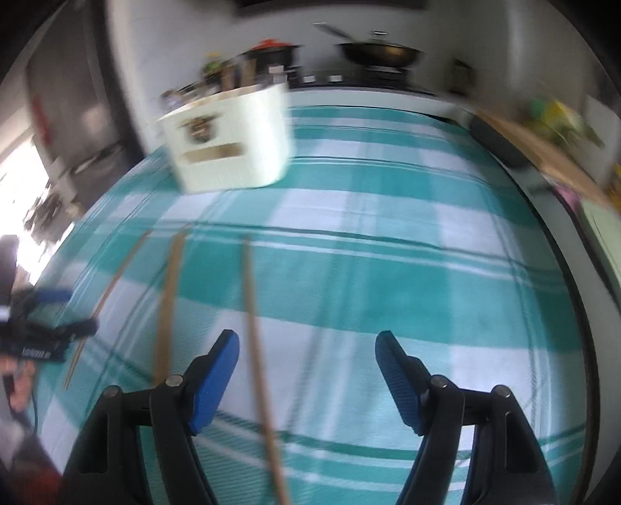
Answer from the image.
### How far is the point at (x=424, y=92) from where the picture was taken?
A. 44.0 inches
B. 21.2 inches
B. 21.2 inches

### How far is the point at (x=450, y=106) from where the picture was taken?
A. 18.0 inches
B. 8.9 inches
A. 18.0 inches

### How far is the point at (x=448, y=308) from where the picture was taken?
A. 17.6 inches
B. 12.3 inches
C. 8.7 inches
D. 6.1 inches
D. 6.1 inches

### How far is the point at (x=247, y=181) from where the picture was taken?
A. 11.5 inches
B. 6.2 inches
A. 11.5 inches

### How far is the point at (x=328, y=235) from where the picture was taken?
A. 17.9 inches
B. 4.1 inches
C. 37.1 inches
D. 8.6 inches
D. 8.6 inches

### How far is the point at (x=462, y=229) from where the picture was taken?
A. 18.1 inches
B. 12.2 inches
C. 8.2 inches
C. 8.2 inches

